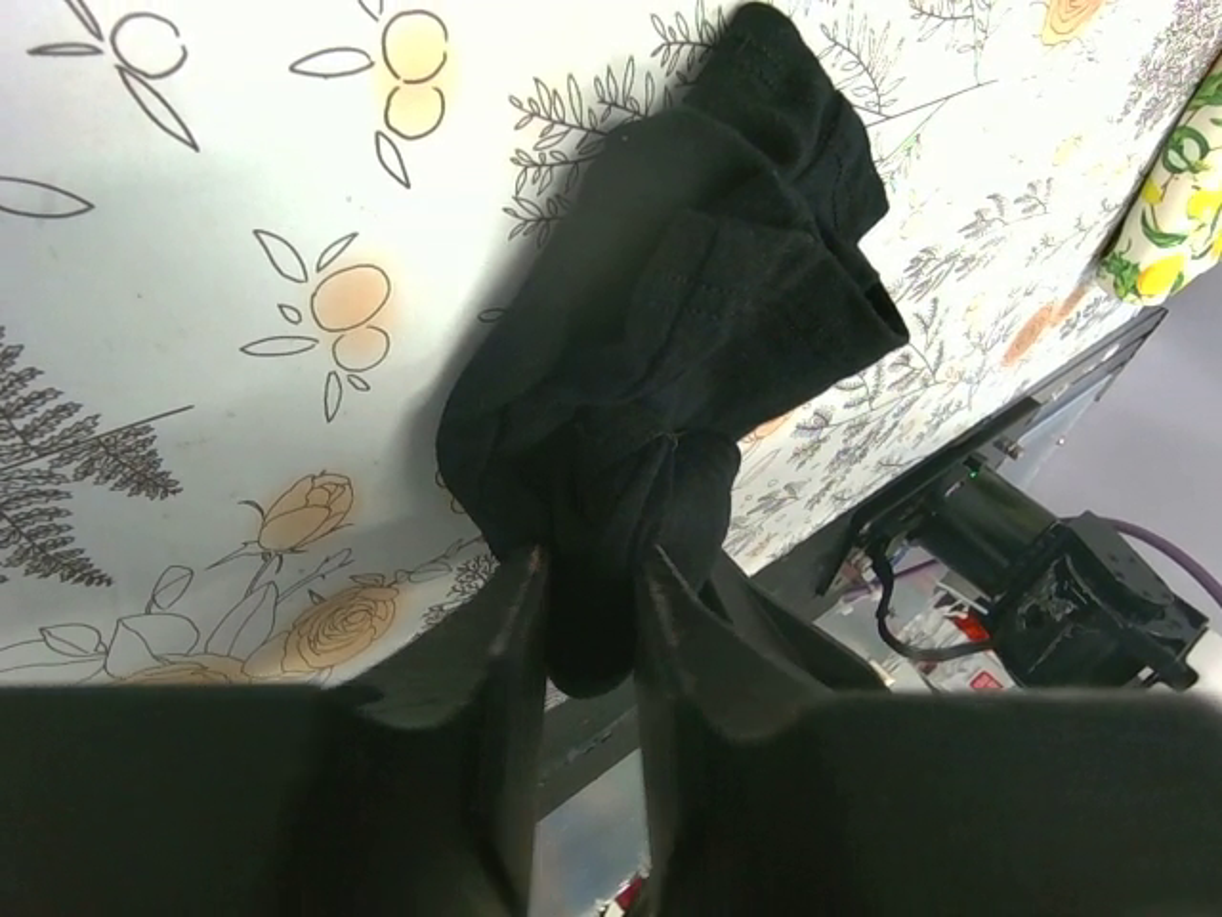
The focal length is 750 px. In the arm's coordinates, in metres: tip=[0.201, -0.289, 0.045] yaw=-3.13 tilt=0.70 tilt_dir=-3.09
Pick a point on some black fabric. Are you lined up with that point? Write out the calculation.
Black fabric: at (701, 295)
Going straight down, the gripper lands at: (500, 465)
Error right in the picture: about 0.033 m
Error up in the picture: about 0.043 m
Picture right, in the arm's axes = (cos(yaw), sin(yaw)) = (cos(-3.13), sin(-3.13)) = (-1.000, -0.012)
Picture up, in the arm's axes = (-sin(yaw), cos(yaw)) = (0.012, -1.000)
Move = error right * picture right + error up * picture up = 0.033 * (-1.000, -0.012) + 0.043 * (0.012, -1.000) = (-0.032, -0.043) m
Goal = tip + move = (0.201, -0.289) + (-0.032, -0.043) = (0.169, -0.332) m
Distance to move = sqrt((-0.032)^2 + (-0.043)^2) = 0.054 m
Lined up (within 0.02 m)? 0.054 >= 0.02, so no
